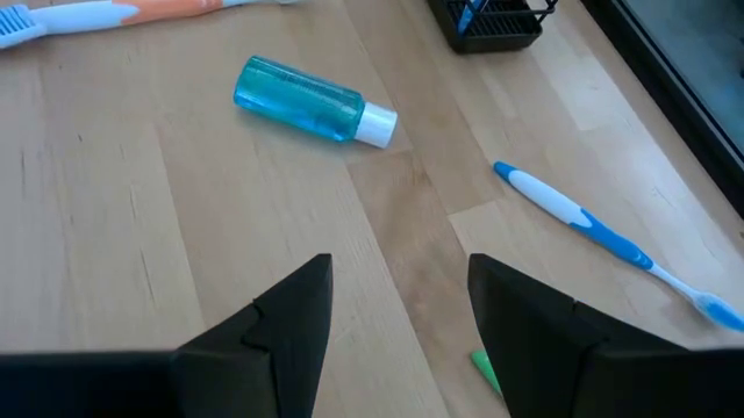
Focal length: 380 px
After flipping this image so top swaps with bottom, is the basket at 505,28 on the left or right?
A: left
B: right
B: right
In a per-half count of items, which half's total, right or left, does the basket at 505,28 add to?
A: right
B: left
A: right
